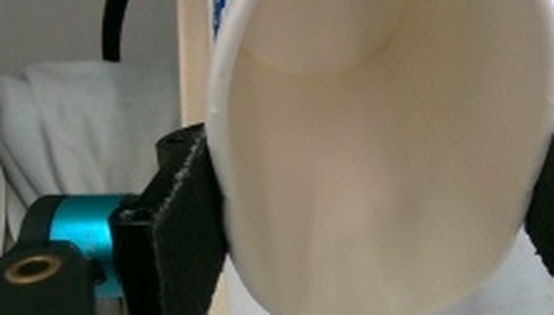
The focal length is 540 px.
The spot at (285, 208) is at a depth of 12.8 cm.
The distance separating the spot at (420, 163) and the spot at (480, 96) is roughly 2.8 cm.
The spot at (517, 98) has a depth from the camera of 10.1 cm.
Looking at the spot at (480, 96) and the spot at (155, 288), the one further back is the spot at (480, 96).
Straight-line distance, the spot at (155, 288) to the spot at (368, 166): 8.4 cm.
